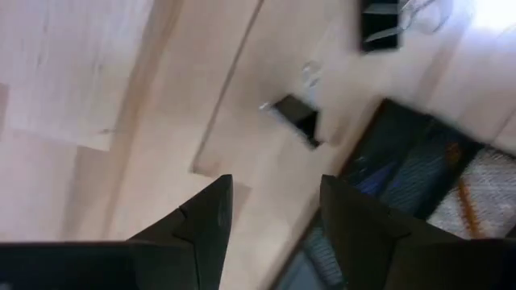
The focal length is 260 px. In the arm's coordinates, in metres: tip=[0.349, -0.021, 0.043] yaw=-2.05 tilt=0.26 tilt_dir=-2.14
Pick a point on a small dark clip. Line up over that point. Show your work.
Small dark clip: pixel (297, 120)
Where the gripper would land: (252, 143)
Gap right in the image ≈ 0.016 m
Gap up in the image ≈ 0.022 m
Image right, in the arm's axes = (cos(yaw), sin(yaw)) = (cos(-2.05), sin(-2.05)) = (-0.461, -0.887)
Image up, in the arm's axes = (-sin(yaw), cos(yaw)) = (0.887, -0.461)
Move = gap right · image right + gap up · image up = 0.016 · (-0.461, -0.887) + 0.022 · (0.887, -0.461) = (0.012, -0.024) m
New position = tip + move = (0.349, -0.021) + (0.012, -0.024) = (0.361, -0.045) m
Length of the move = √(0.012² + (-0.024)²) = 0.027 m
Already lined up (within 0.02 m)? 0.027 ≥ 0.02, so no
